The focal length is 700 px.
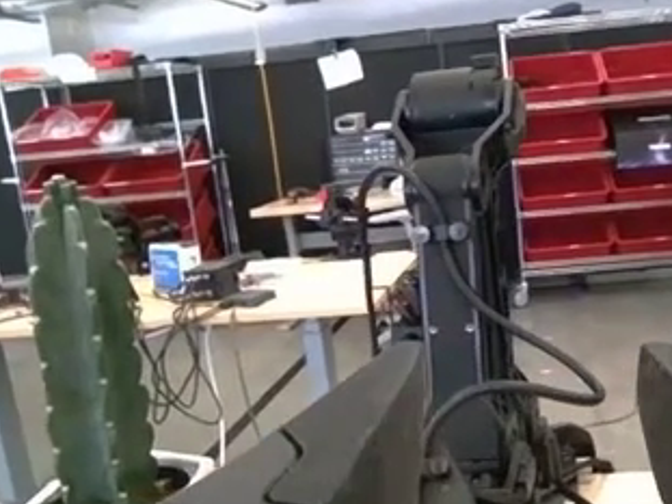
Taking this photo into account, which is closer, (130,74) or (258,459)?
(258,459)

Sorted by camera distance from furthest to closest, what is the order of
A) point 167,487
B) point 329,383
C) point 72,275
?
point 329,383, point 167,487, point 72,275

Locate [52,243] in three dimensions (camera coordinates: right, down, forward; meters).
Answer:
(-0.185, -0.006, 0.513)

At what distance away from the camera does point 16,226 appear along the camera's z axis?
493.4 cm

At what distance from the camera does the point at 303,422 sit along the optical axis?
78mm

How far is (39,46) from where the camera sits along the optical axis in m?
5.230

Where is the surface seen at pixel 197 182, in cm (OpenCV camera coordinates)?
(-82.4, -42.7, 457.3)

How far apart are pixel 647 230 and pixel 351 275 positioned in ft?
7.546

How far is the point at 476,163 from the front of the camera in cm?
44.0

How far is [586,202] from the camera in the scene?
378.5 cm

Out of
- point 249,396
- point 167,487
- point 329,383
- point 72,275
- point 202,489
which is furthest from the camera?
point 249,396

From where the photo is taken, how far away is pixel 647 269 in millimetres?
3865

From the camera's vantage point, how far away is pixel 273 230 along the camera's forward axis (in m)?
4.637

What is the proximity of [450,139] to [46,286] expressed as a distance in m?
0.290

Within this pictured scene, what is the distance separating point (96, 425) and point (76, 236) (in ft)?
0.429

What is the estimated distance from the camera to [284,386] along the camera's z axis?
3.456 metres

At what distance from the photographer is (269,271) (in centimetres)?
240.7

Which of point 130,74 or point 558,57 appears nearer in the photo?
point 558,57

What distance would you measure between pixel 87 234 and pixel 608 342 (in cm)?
315.5

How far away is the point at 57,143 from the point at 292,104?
58.04 inches

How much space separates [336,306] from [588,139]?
2.472m

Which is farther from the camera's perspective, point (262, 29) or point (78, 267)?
point (262, 29)

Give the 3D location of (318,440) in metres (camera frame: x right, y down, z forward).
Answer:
(-0.001, 0.019, 0.074)
